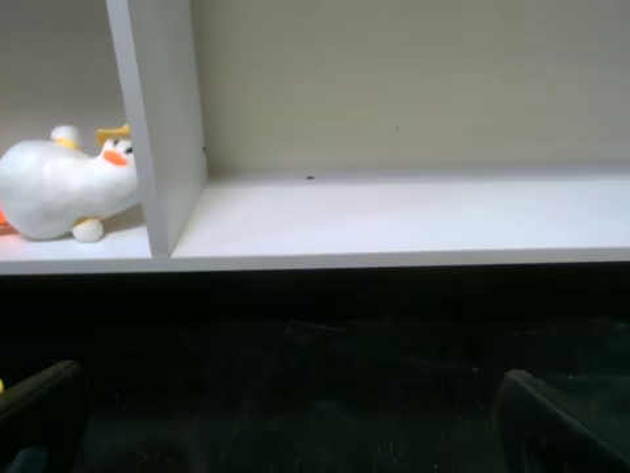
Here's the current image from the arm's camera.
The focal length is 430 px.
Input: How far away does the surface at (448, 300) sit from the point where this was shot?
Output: Roughly 15.7 in.
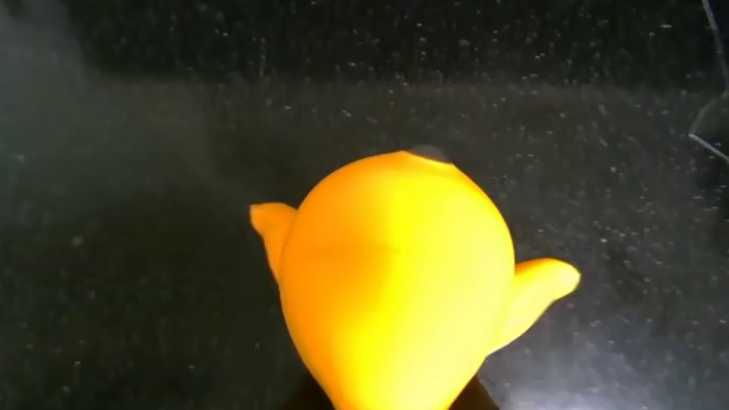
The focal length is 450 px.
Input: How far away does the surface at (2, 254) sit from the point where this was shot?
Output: Roughly 8.3 in.
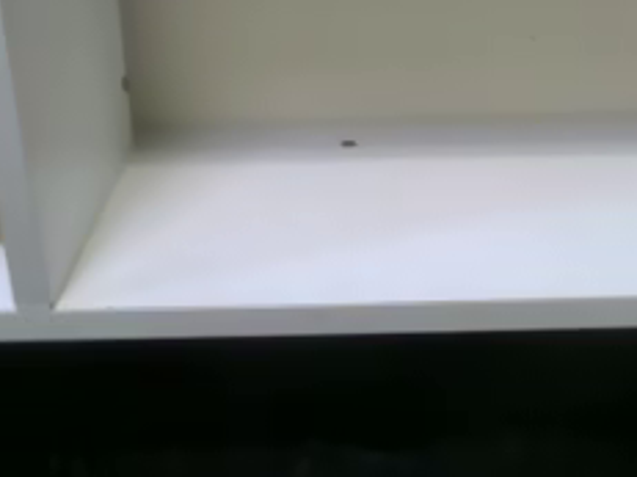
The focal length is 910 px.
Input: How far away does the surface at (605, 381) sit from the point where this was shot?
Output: Roughly 15.9 in.
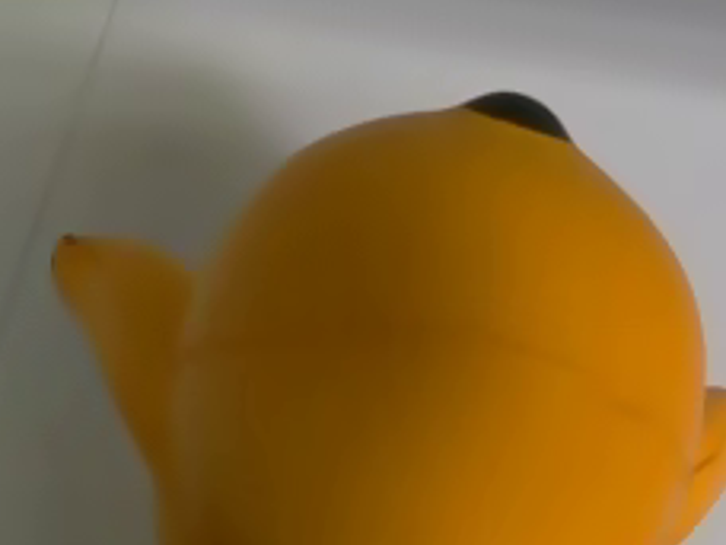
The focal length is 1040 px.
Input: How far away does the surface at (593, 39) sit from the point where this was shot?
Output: Roughly 9.2 in.
